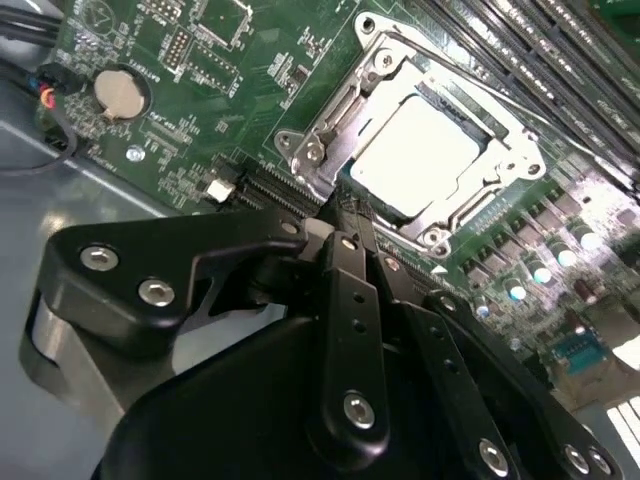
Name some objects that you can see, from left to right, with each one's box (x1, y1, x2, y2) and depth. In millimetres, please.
1. green motherboard: [54, 0, 640, 354], 160 mm
2. black memory slot: [415, 0, 619, 164], 152 mm
3. black memory slot: [464, 0, 635, 163], 158 mm
4. silver capacitor: [473, 295, 490, 319], 207 mm
5. black memory slot: [478, 0, 640, 154], 140 mm
6. black memory slot: [536, 0, 640, 103], 140 mm
7. silver capacitor: [571, 225, 603, 250], 181 mm

